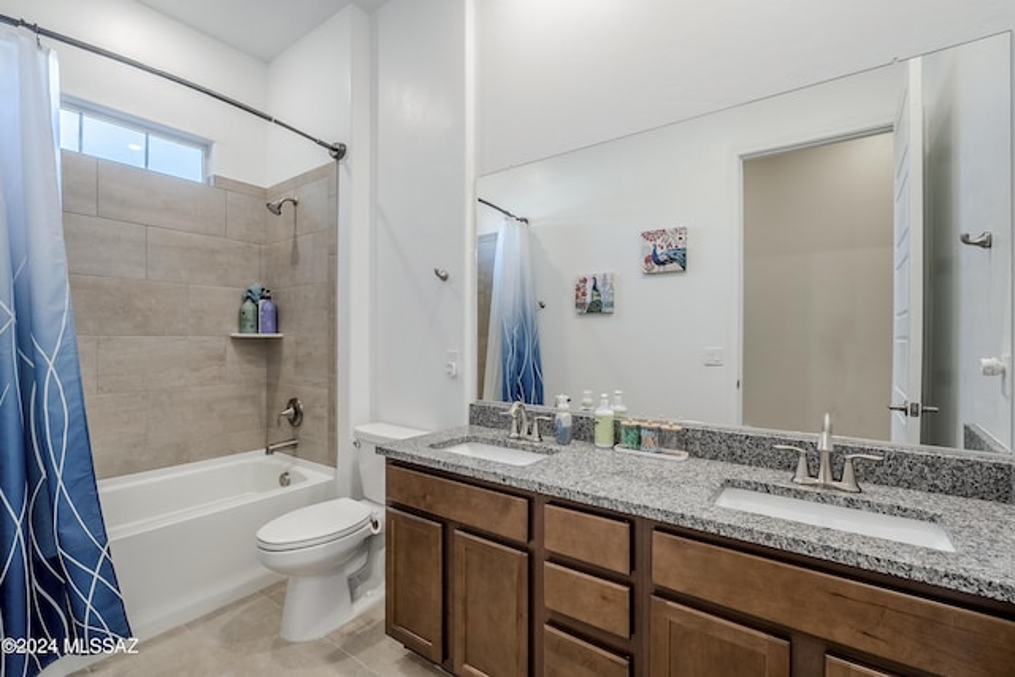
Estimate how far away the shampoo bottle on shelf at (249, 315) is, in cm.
281.8
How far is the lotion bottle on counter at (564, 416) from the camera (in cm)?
172.2
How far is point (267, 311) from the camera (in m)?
2.826
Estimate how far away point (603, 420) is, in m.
1.644
